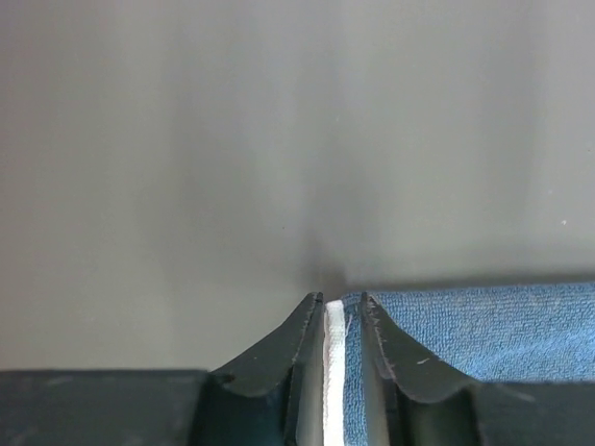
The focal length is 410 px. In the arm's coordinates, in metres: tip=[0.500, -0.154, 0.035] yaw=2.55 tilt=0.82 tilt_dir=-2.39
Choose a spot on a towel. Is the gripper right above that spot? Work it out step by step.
Towel: pixel (520, 323)
Where the gripper would land: (338, 301)
Gap right in the image ≈ 0.073 m
Gap up in the image ≈ -0.011 m
Image right, in the arm's axes = (cos(yaw), sin(yaw)) = (cos(2.55), sin(2.55)) = (-0.830, 0.558)
Image up, in the arm's axes = (-sin(yaw), cos(yaw)) = (-0.558, -0.830)
Move = gap right · image right + gap up · image up = 0.073 · (-0.830, 0.558) + (-0.011) · (-0.558, -0.830) = (-0.054, 0.050) m
New position = tip + move = (0.500, -0.154) + (-0.054, 0.050) = (0.446, -0.104) m
Distance to move = √((-0.054)² + 0.050²) = 0.074 m
Lined up (within 0.02 m)? 0.074 ≥ 0.02, so no
